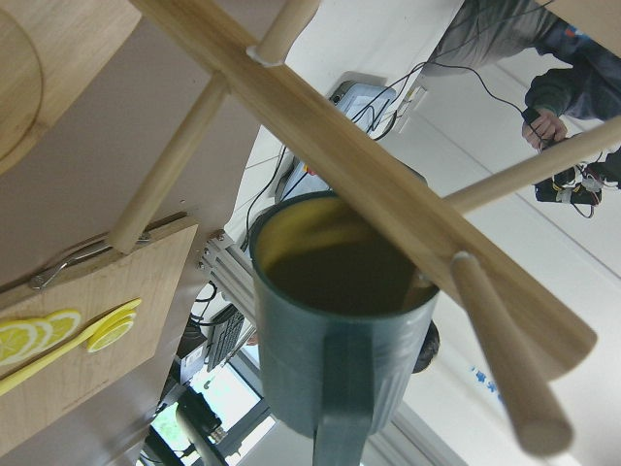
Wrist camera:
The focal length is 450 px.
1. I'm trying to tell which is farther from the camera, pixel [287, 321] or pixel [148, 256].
pixel [148, 256]
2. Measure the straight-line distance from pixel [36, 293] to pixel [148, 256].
0.118 m
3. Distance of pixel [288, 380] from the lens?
0.172 m
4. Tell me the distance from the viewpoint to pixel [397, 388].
0.177 m
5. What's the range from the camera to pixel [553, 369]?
0.142 m
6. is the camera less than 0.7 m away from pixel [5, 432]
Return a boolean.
true
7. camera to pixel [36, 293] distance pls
0.385 m
